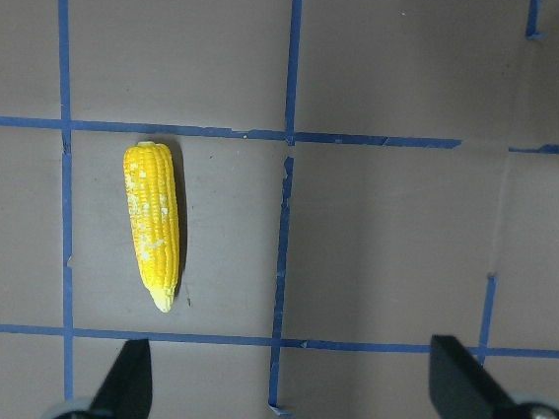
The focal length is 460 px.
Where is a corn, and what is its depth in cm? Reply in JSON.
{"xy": [148, 172], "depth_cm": 44.6}
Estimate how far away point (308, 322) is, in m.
0.525
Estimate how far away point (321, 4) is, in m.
0.465
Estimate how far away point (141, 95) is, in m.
0.480
